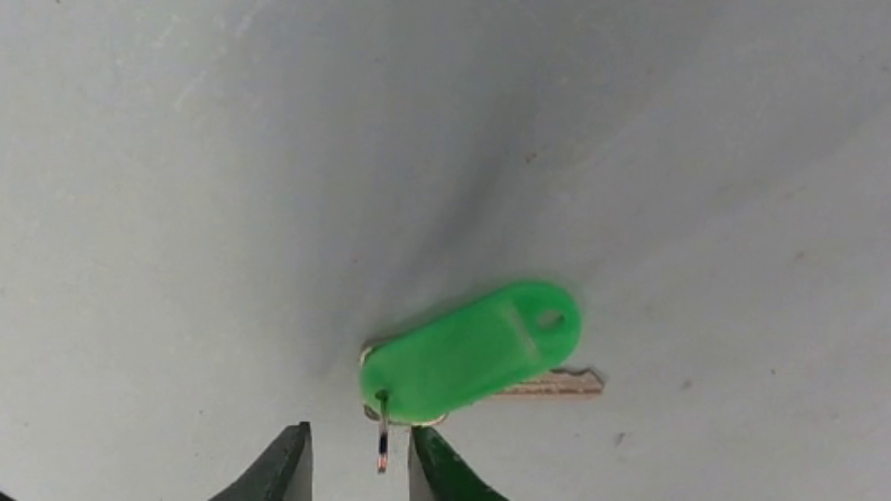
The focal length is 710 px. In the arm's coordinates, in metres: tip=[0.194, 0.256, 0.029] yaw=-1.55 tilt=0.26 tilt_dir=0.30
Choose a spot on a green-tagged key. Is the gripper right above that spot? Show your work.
Green-tagged key: at (475, 348)
Going straight down, the gripper lands at: (364, 399)
Error right in the image ≈ 0.024 m
Error up in the image ≈ 0.014 m
Image right, in the arm's axes = (cos(yaw), sin(yaw)) = (cos(-1.55), sin(-1.55)) = (0.021, -1.000)
Image up, in the arm's axes = (-sin(yaw), cos(yaw)) = (1.000, 0.021)
Move = error right × image right + error up × image up = 0.024 × (0.021, -1.000) + 0.014 × (1.000, 0.021) = (0.015, -0.024) m
Target = tip + move = (0.194, 0.256) + (0.015, -0.024) = (0.209, 0.232) m
Length of the move = √(0.015² + (-0.024)²) = 0.028 m
Lined up (within 0.02 m)? 0.028 ≥ 0.02, so no
